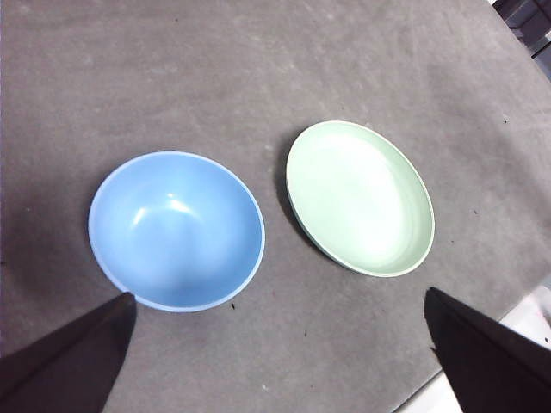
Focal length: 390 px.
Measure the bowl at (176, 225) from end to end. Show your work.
Actual span ≈ 13.5 cm
Endpoints: (89, 231), (263, 231)
Span in the image = 263 - 89 = 174 px
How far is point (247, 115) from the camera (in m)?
0.462
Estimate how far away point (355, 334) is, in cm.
39.4
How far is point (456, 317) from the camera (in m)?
0.100
